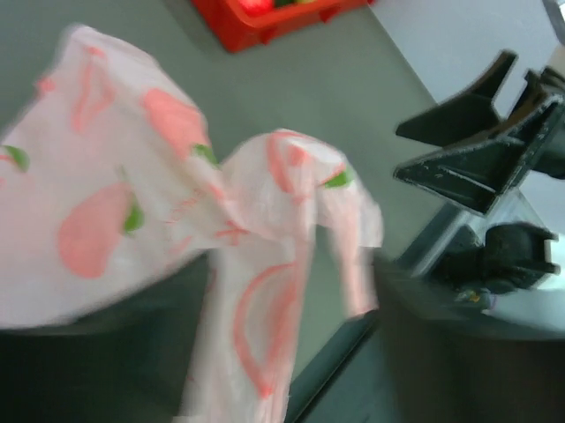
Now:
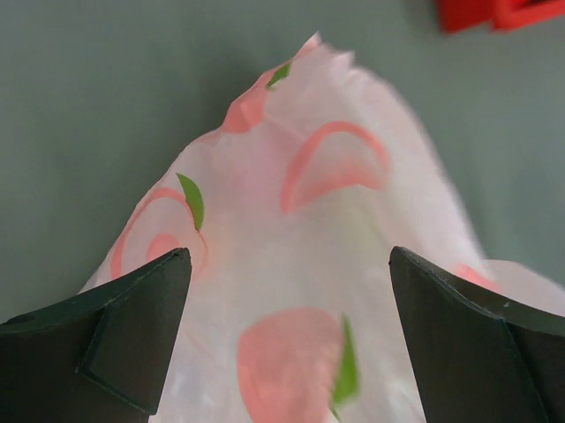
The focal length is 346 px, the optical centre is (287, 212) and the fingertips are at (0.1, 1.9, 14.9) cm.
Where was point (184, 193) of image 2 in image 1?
[11, 155]
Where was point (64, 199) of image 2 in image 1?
out of view
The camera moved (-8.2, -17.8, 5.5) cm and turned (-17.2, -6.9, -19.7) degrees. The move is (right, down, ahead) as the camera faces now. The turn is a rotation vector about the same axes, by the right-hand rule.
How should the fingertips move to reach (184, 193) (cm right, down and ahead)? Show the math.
In image 1: (11, 155)
Lens distortion: small
Without the rotation = (11, 155) rotated by (17.2, 6.9, 19.7) degrees = (95, -41)
Parallax in y = -41 - 193 = -234 px
Pixels from centre = -41 - 212 = -253 px
Depth = (focal length × move down - pixels from centre × move ahead) / parallax = (346 × (-17.8) - (-253) × 5.5) / (-234) = (-6158.8 - (-1391.5)) / (-234) = -4767.3 / (-234) = 20.4 cm
Right of the camera = (x - centre x) × depth / focal length = (184 - 287) × 20.4 / 346 = -6.1 cm
Down from the camera = (y - centre y) × depth / focal length = (193 - 212) × 20.4 / 346 = -1.1 cm
Offset = (right, down, depth) - fingertips = (-6.1, -1.1, 20.4) - (0.1, 1.9, 14.9) = (-6.2, -3.0, 5.5) cm
Between the fingers? no
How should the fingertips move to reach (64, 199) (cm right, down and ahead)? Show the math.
In image 1: out of view, so can't triangulate
Depth ≈ 24.7 cm
Right of the camera ≈ -16.1 cm
Down from the camera ≈ -0.9 cm
Offset = (right, down, depth) - fingertips = (-16.1, -0.9, 24.7) - (0.1, 1.9, 14.9) = (-16.2, -2.8, 9.8) cm
Between the fingers? no
